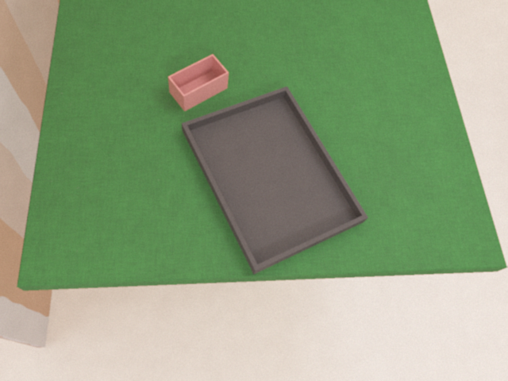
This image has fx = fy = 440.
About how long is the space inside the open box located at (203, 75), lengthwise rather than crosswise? 8cm
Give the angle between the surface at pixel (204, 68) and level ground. 90 degrees
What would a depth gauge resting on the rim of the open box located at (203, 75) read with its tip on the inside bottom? 4cm
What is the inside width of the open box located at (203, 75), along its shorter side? 4cm
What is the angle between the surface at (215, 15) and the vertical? 90 degrees
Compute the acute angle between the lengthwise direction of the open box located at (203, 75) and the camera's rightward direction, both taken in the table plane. 37 degrees
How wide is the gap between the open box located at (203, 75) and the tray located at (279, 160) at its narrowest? 3cm
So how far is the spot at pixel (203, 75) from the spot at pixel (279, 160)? 20cm
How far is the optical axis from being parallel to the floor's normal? 25 degrees
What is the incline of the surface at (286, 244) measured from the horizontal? 0 degrees
